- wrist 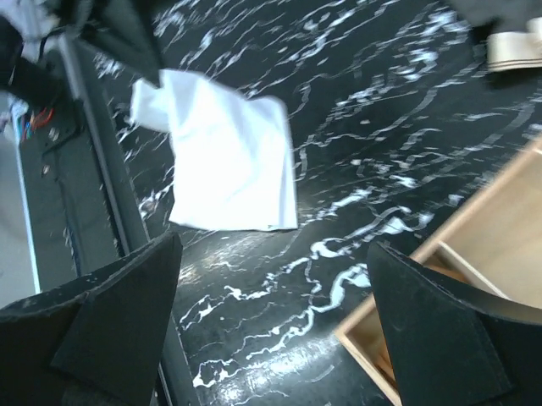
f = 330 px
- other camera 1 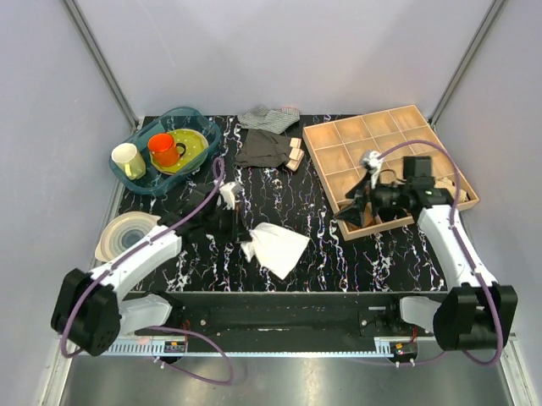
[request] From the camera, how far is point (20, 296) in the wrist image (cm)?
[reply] 43.0
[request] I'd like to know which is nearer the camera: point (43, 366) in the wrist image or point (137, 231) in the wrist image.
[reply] point (43, 366) in the wrist image
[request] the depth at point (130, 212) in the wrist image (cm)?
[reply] 42.2
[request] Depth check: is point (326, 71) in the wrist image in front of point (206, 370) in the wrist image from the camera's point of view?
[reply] no
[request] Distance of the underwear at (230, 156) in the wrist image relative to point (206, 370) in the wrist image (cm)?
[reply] 23.8
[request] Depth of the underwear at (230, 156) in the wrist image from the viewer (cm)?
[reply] 40.3
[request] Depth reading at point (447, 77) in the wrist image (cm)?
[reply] 35.6
